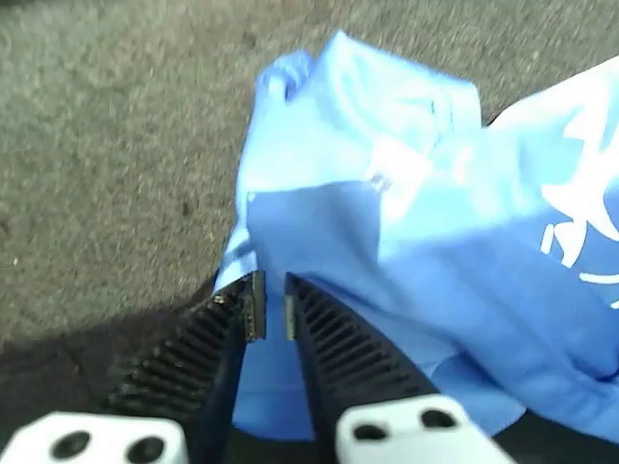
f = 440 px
How far from the camera would you say the surface at (221, 195) is?
A: 9.6 inches B: 6.5 inches C: 4.3 inches D: 14.4 inches
=> B
Between the surface at (209, 259) and the surface at (252, 303), which is at greater depth?
A: the surface at (252, 303) B: the surface at (209, 259)
=> B
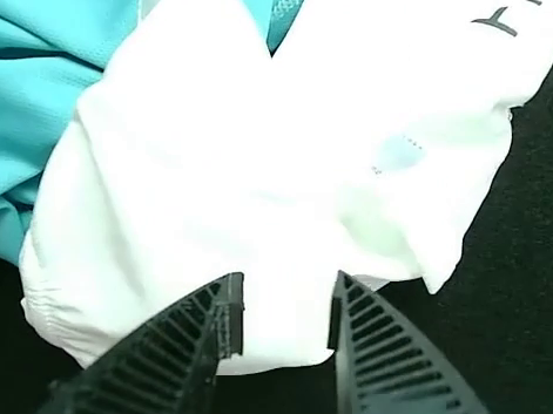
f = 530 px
How far from the camera would you say the teal shirt @ (39, 42) is?
A: 7.0 inches B: 3.3 inches
=> A
Between the surface at (288, 391) and the surface at (353, 352), which is at greater depth?
A: the surface at (288, 391) B: the surface at (353, 352)
=> A
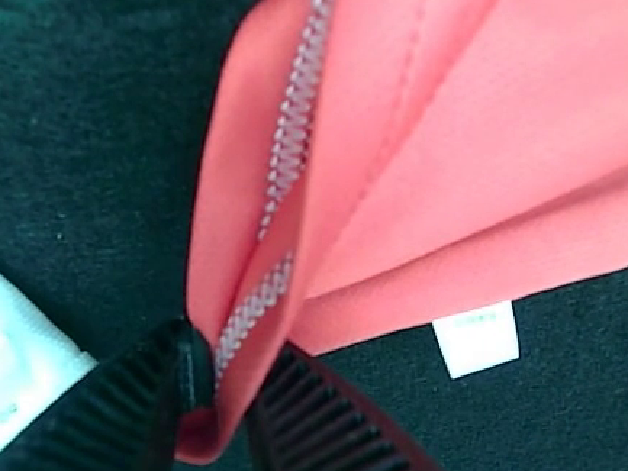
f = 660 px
How far from the camera would you say the small white tag @ (473, 338) is?
A: 7.4 inches B: 11.5 inches
=> A
Between the surface at (116, 449) and the surface at (103, 315), which is at greater depth?
A: the surface at (103, 315) B: the surface at (116, 449)
=> A
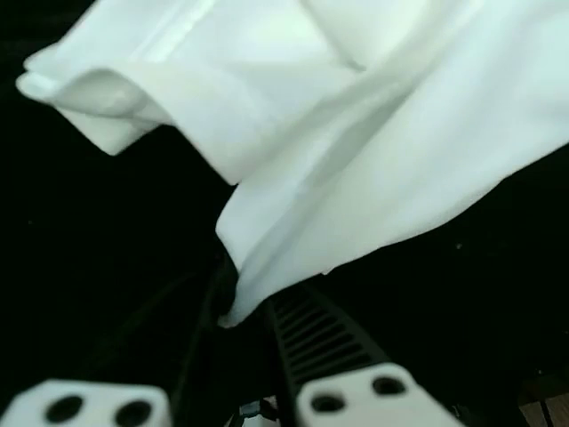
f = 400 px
How far from the camera would you say the surface at (24, 413) is?
A: 3.2 inches B: 6.2 inches
=> A
Between the surface at (547, 183) and the surface at (38, 338), which is at greater depth?
A: the surface at (547, 183) B: the surface at (38, 338)
=> B
